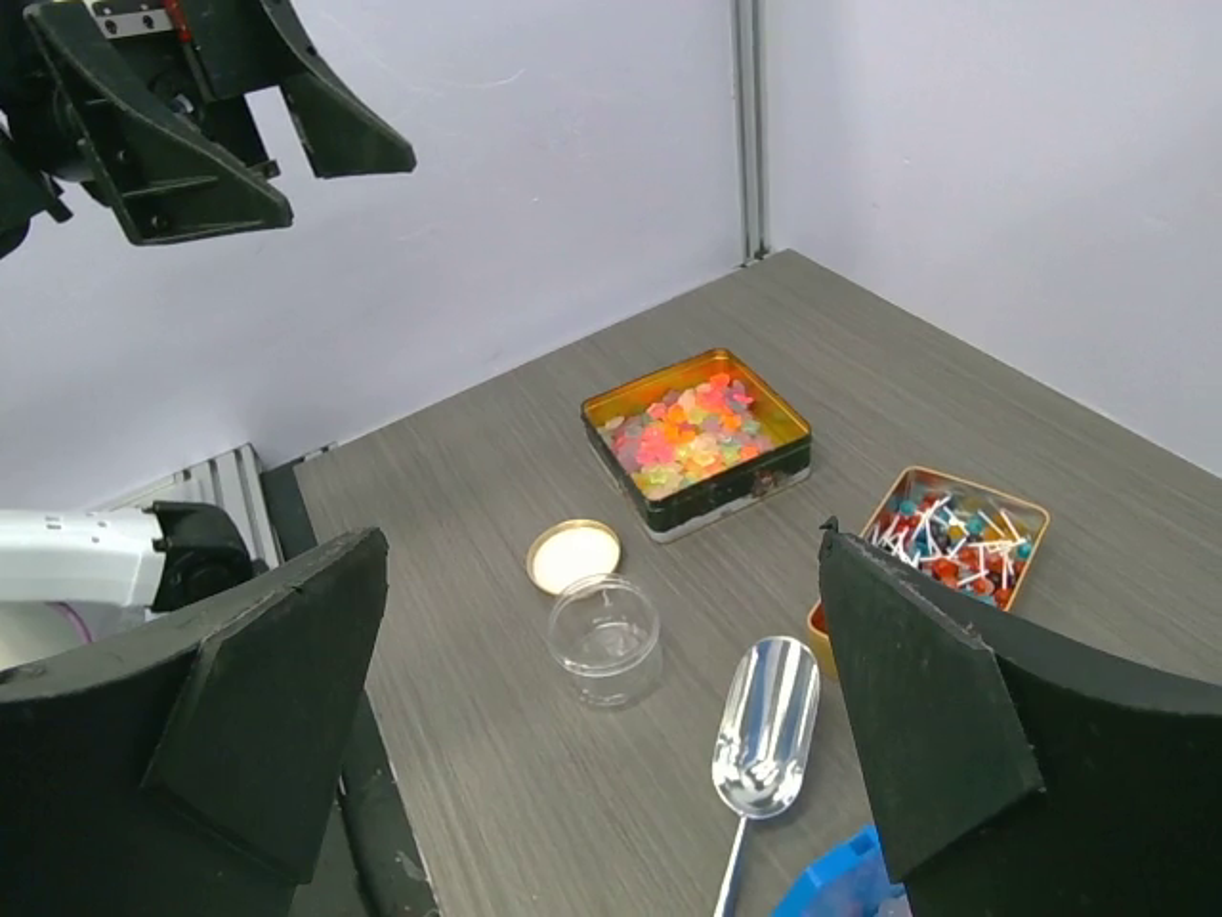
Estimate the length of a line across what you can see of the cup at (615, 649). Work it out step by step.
Real size ≈ 10.2 cm
Opposite edges: (572, 583), (644, 693)
Size in the image = √((644 - 572)² + (693 - 583)²) = 131 px
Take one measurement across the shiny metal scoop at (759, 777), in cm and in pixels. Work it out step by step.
Real size ≈ 5.4 cm
Opposite edges: (712, 768), (798, 786)
Size in the image = √((798 - 712)² + (786 - 768)²) = 88 px
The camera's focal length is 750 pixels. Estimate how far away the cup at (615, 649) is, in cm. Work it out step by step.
Distance from the camera = focal length × real size / size in the image = 750 × 10.2 / 131 = 58.4 cm
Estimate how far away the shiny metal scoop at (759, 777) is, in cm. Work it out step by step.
Distance from the camera = focal length × real size / size in the image = 750 × 5.4 / 88 = 46.0 cm
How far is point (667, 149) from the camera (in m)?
0.934
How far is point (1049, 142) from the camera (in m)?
0.633
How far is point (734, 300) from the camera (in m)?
0.948
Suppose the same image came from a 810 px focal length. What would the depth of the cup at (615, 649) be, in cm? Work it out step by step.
Distance from the camera = focal length × real size / size in the image = 810 × 10.2 / 131 = 63.1 cm
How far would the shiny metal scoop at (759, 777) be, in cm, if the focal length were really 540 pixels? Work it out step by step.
Distance from the camera = focal length × real size / size in the image = 540 × 5.4 / 88 = 33.1 cm
